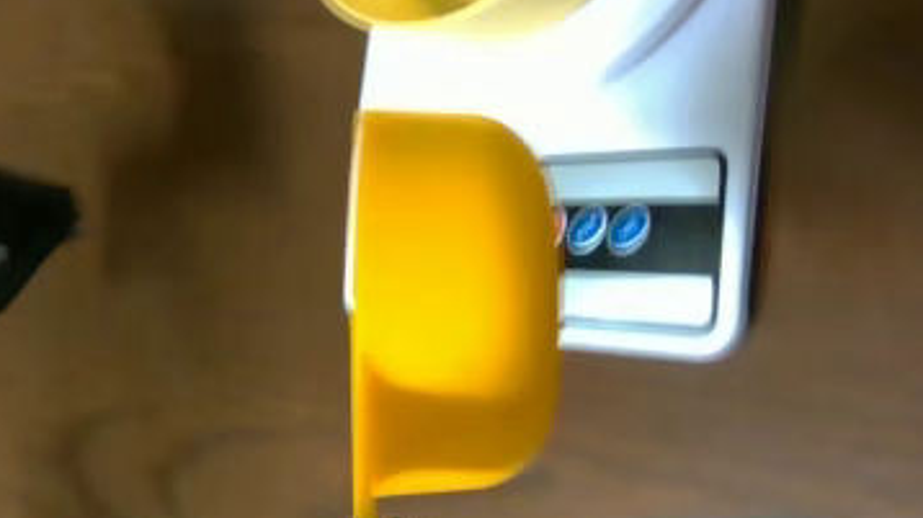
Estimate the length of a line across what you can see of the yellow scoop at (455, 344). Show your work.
Physical size ~ 4.7 cm
Edges: (455, 117), (455, 490)
Size in the image = 490 - 117 = 373 px
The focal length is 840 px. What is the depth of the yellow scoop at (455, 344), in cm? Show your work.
Depth = focal length * physical size / size in the image = 840 * 4.7 / 373 = 10.6 cm
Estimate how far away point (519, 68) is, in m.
0.279
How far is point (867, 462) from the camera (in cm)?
22.9
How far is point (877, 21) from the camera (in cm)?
24.2
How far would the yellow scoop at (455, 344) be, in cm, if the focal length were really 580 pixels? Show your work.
Depth = focal length * physical size / size in the image = 580 * 4.7 / 373 = 7.3 cm
